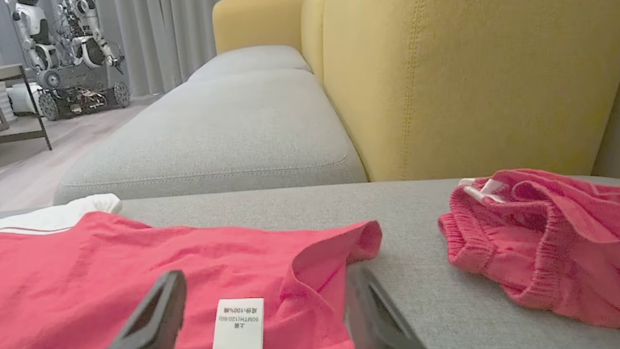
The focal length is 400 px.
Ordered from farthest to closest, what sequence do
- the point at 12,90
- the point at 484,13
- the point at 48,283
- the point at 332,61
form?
the point at 12,90
the point at 332,61
the point at 484,13
the point at 48,283

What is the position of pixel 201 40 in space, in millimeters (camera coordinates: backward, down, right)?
(-3733, -1184, -976)

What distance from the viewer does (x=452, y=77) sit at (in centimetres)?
57.9

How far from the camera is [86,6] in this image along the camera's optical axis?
10.671ft

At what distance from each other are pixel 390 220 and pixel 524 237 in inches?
4.44

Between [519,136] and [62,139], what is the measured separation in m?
2.60

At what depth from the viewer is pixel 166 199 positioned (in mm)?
469

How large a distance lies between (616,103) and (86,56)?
11.529 feet

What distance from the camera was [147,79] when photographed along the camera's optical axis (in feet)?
12.38

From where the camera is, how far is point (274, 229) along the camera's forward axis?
1.156 feet

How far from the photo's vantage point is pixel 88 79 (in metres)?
3.19

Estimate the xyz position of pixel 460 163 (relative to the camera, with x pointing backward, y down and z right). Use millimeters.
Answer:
(-619, -13, 216)

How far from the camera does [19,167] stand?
1.91 meters

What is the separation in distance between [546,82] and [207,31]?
11.662ft

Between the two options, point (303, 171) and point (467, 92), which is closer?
point (467, 92)

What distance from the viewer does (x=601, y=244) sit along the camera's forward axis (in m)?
0.21

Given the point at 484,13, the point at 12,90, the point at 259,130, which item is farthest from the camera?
the point at 12,90

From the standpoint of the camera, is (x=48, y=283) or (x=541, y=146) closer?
(x=48, y=283)

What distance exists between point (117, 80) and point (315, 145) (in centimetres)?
313.8

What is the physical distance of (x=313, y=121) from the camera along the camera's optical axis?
840mm

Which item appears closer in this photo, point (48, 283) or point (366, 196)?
point (48, 283)

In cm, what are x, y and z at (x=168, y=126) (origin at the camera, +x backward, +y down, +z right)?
(-82.6, -10.0, -29.2)

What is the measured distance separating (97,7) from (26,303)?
155.50 inches
